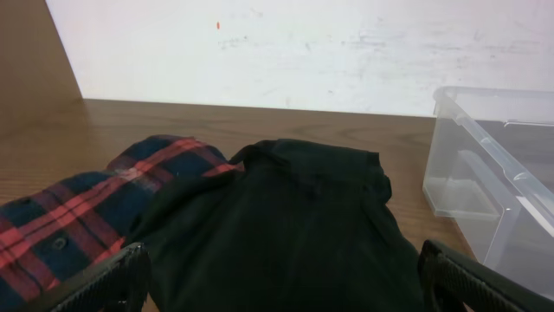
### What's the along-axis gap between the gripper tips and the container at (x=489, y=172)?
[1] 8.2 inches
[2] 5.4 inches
2

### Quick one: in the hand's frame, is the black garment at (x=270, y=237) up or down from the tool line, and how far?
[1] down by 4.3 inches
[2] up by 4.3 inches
1

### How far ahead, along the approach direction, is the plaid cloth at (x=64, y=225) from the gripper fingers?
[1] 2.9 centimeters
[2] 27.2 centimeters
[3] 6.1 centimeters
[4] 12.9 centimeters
4

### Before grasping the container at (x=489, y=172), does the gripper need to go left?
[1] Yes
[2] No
2

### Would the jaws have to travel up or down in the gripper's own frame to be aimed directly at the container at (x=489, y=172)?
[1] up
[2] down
2

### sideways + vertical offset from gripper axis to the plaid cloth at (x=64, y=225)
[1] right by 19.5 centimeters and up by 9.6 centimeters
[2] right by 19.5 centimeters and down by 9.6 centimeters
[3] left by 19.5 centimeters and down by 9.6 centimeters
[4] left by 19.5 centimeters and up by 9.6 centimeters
3

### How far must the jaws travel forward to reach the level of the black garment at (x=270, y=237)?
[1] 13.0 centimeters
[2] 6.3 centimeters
1

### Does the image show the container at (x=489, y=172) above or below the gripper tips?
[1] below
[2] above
2

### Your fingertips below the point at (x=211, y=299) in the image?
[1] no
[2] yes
1

